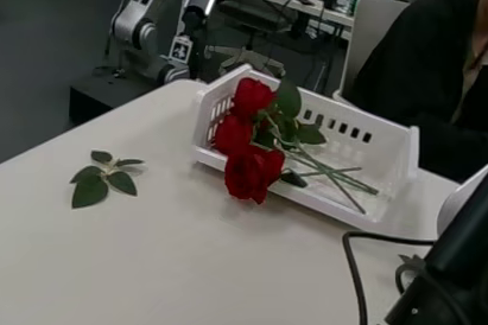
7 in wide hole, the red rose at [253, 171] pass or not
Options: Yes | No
Yes
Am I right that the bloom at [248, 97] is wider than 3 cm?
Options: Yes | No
Yes
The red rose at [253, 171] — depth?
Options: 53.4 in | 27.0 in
27.0 in
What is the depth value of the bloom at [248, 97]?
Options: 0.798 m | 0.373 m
0.798 m
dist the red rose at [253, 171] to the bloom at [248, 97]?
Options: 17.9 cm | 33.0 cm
17.9 cm
